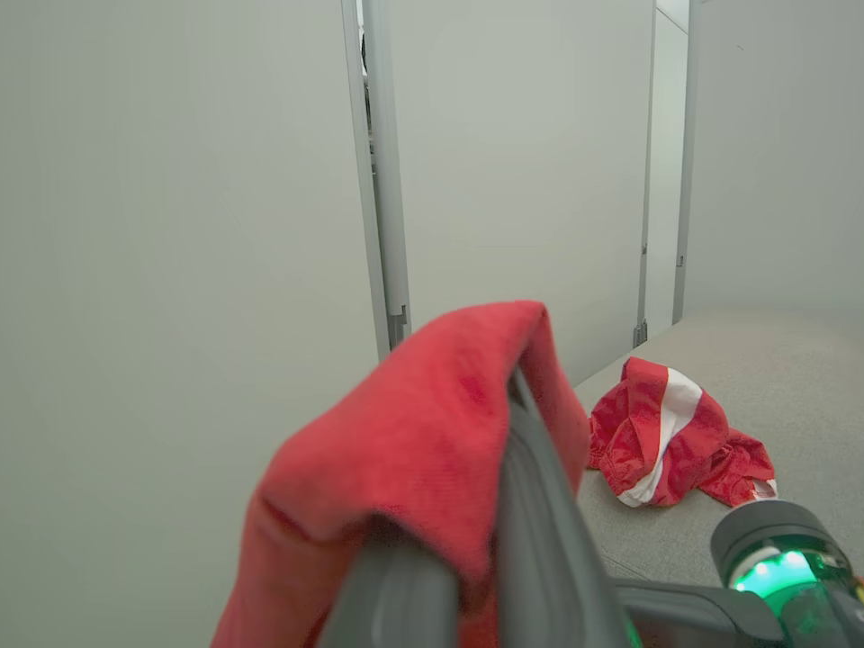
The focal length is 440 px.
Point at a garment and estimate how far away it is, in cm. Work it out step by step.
Pixel: (668, 448)
Edge pixels: (631, 505), (720, 407)
Apparent span = √((720 − 631)² + (505 − 407)²) = 132 px
True span ≈ 13.5 cm
Depth = focal length × true span / apparent span = 440 × 13.5 / 132 = 45.0 cm
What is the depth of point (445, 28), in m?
0.729
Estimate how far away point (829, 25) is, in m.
0.977
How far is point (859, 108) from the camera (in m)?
0.985
